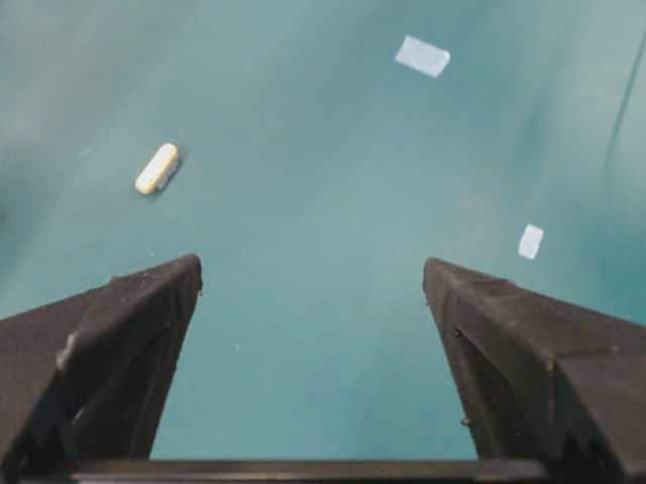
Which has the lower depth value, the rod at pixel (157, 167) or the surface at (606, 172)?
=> rod at pixel (157, 167)
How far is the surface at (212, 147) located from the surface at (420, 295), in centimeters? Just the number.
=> 12.1
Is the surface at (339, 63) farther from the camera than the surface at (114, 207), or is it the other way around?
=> surface at (339, 63)
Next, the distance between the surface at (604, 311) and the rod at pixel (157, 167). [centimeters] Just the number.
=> 23.5
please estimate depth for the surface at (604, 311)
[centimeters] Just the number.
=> 34.1
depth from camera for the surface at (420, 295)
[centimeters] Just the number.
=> 31.6
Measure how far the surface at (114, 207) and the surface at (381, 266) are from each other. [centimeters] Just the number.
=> 12.5
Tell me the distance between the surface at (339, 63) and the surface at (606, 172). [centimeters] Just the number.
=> 16.0
